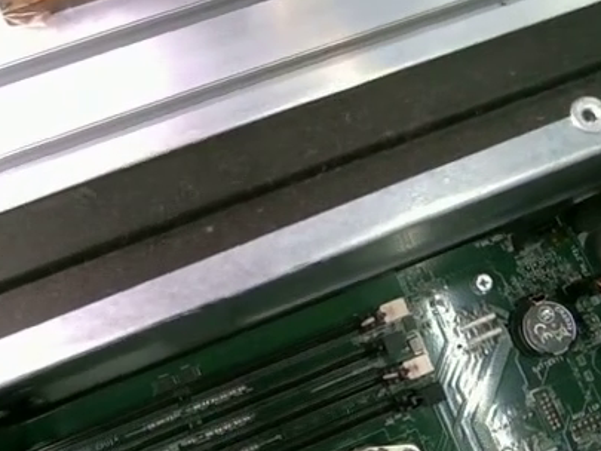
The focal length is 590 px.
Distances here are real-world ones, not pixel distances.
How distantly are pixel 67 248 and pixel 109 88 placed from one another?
0.211 m

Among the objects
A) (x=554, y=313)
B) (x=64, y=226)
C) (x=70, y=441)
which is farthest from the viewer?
(x=554, y=313)

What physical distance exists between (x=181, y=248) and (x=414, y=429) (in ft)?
0.543

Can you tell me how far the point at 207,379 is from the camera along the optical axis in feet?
0.673

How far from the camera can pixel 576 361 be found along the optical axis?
0.218m

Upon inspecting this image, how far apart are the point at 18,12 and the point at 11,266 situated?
0.766 feet

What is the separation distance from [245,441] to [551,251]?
0.136 meters

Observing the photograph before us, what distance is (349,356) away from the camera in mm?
208

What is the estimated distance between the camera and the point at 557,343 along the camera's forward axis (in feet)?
0.699

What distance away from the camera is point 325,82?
0.268 metres

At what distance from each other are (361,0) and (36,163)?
163mm

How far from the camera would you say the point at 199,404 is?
0.663 ft

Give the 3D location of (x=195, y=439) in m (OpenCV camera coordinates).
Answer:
(-0.037, 0.075, 0.199)

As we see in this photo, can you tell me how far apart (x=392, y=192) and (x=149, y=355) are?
148 mm

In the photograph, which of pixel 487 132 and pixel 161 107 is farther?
pixel 161 107

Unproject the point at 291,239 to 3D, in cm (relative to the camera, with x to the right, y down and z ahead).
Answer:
(-0.1, 0.2, 6.9)

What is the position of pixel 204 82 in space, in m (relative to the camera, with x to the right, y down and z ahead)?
(-0.043, -0.063, 0.263)

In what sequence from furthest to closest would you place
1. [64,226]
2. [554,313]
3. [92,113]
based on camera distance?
1. [92,113]
2. [554,313]
3. [64,226]

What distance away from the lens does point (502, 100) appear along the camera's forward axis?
74 millimetres

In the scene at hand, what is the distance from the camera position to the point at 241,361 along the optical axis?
20.8 cm

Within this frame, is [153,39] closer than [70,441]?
No

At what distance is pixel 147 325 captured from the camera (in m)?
0.065

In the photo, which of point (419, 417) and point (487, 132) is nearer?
point (487, 132)
